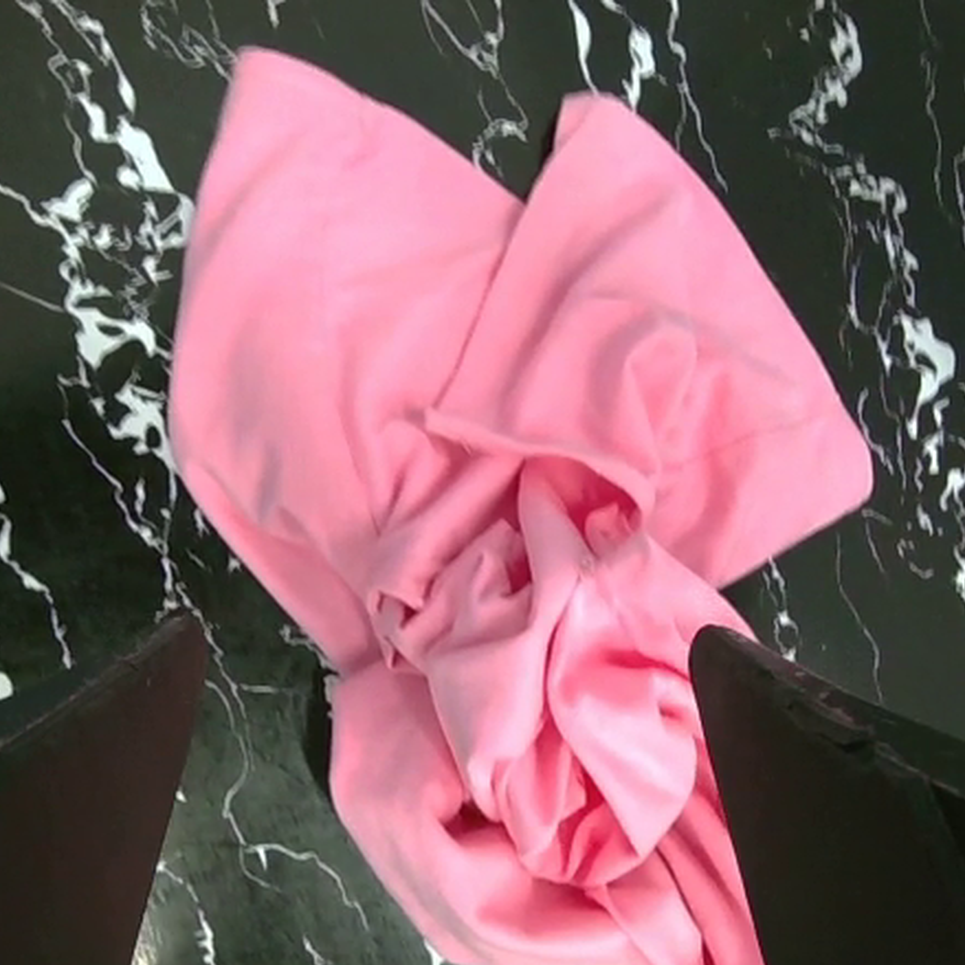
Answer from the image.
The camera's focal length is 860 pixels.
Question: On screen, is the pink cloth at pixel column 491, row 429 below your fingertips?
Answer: No.

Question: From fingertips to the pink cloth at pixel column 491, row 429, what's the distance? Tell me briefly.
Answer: I estimate 17.4 centimeters.

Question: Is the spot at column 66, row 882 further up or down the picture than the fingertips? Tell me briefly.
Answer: The spot at column 66, row 882 is further down in the picture.

